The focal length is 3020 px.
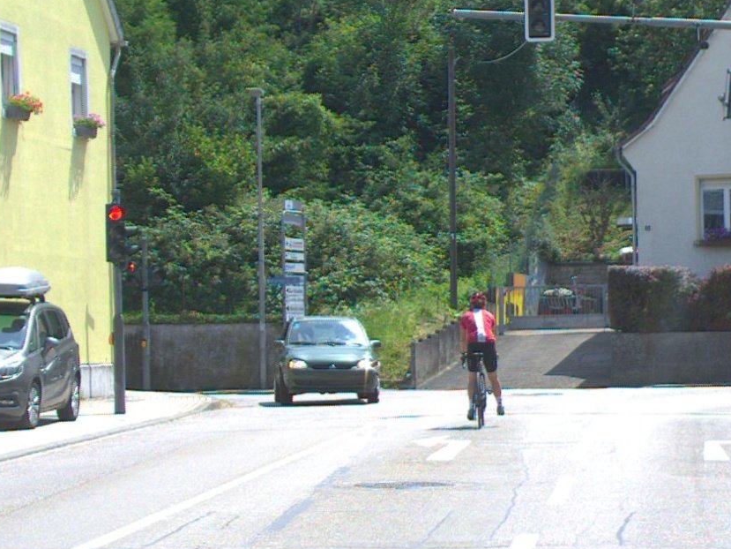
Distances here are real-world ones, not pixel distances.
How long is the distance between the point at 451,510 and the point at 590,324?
53.7 meters

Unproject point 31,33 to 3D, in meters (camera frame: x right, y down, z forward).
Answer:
(-5.11, -3.65, 46.49)

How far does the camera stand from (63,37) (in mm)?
48216

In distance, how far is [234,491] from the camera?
2521cm

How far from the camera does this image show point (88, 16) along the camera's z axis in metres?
49.5

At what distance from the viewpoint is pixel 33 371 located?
38602mm

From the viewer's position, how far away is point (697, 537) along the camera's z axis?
20632 millimetres

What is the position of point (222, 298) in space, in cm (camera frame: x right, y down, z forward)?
(-322, 53, 6822)

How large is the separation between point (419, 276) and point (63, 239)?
2835 centimetres

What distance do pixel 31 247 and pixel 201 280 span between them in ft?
73.5

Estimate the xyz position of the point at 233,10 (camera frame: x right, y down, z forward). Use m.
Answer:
(-3.49, -6.93, 80.07)

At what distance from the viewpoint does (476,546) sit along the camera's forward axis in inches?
789

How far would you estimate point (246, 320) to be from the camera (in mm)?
66501

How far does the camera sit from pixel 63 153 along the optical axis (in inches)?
1884

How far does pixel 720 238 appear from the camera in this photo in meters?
69.1
